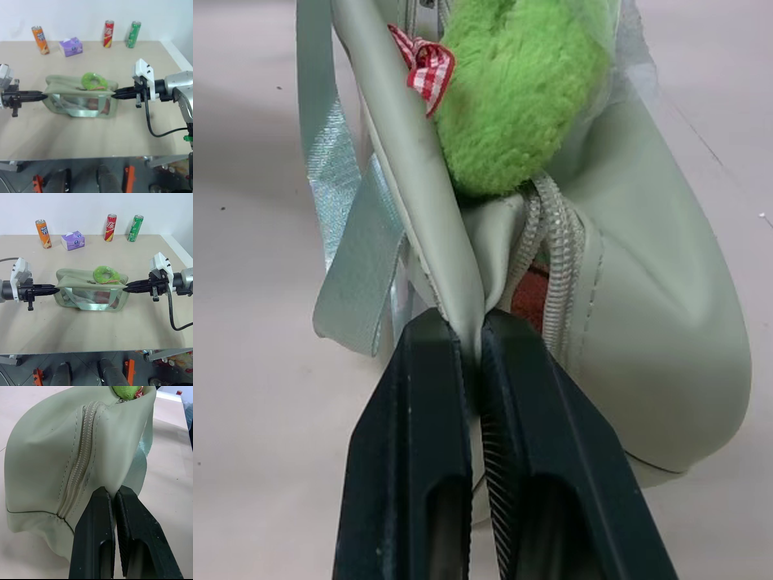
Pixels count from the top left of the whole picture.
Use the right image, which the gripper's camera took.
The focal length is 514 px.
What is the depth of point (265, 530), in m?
0.196
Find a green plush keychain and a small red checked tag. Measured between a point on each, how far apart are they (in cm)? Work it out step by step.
Green plush keychain: pixel (504, 82), depth ≈ 9.6 cm
Small red checked tag: pixel (425, 63), depth ≈ 10.0 cm
Gap in the image plane ≈ 1.6 cm
Depth gap = 10.0 − 9.6 = 0.4 cm
Distance = √(gap in the image plane² + depth gap²) = √(1.6² + 0.4²) = 1.6 cm
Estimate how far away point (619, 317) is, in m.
0.104
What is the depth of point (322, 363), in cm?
23.5
